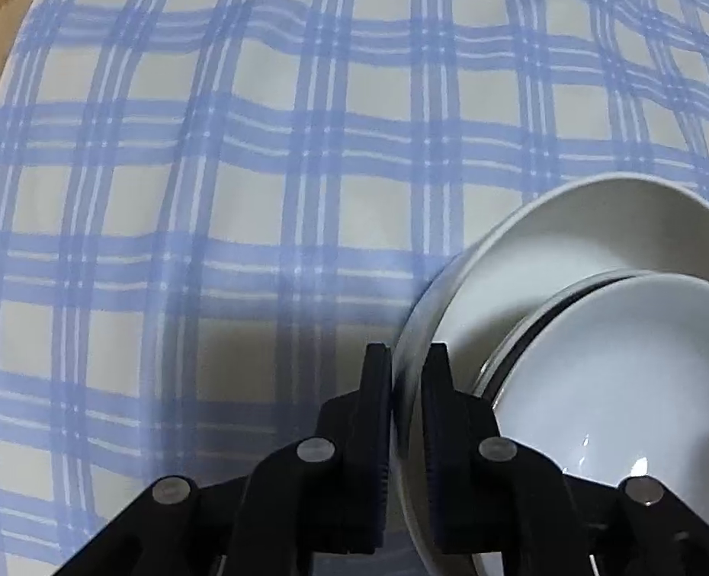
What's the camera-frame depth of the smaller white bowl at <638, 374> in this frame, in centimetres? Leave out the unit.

12.0

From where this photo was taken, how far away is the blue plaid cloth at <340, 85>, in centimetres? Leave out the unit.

18.6

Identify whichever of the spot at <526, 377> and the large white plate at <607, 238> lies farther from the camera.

large white plate at <607, 238>

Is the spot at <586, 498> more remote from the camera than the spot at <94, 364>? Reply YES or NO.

NO

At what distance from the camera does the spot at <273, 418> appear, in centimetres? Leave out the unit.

15.8

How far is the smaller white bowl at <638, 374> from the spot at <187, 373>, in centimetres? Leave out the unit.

14.7

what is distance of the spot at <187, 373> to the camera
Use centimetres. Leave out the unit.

15.7

